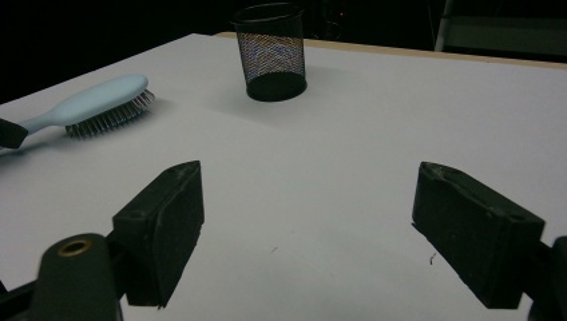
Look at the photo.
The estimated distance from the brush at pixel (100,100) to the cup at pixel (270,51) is 8.1 in.
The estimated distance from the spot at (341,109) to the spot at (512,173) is 6.8 in.
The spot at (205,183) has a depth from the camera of 10.2 in.
